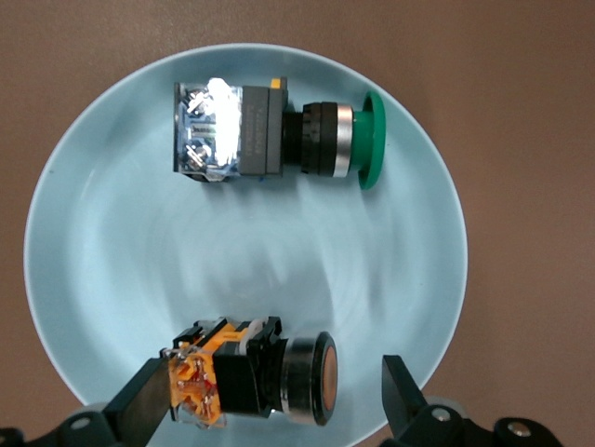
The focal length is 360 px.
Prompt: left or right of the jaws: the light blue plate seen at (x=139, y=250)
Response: left

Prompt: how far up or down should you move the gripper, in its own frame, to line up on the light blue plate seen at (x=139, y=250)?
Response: up: 5.1 cm

